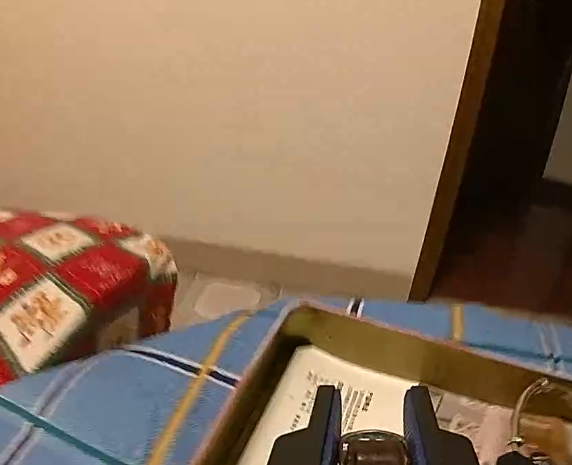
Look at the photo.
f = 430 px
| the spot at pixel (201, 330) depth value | 28.9 centimetres |
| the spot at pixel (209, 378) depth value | 24.9 centimetres |
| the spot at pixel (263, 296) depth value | 140.7 centimetres |
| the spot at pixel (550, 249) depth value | 195.6 centimetres |
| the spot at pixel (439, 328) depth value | 29.6 centimetres |
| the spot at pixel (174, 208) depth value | 140.3 centimetres |
